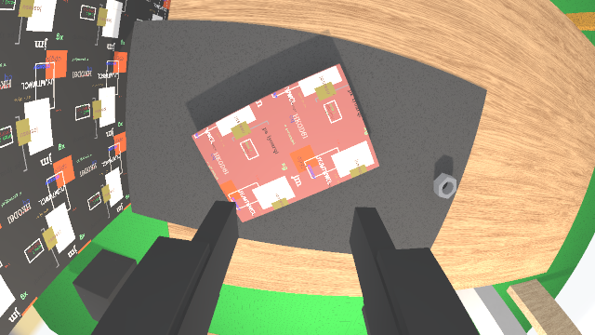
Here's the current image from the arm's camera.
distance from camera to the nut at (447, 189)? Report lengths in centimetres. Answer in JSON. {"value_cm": 40.1}
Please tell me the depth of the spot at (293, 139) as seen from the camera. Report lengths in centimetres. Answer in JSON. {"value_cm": 35.2}
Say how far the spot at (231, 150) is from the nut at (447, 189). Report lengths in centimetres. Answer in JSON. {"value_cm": 38.0}
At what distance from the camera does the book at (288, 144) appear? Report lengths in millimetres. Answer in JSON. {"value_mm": 355}
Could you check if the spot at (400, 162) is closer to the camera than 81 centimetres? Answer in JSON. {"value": true}
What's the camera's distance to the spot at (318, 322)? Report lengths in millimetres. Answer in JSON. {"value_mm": 1762}
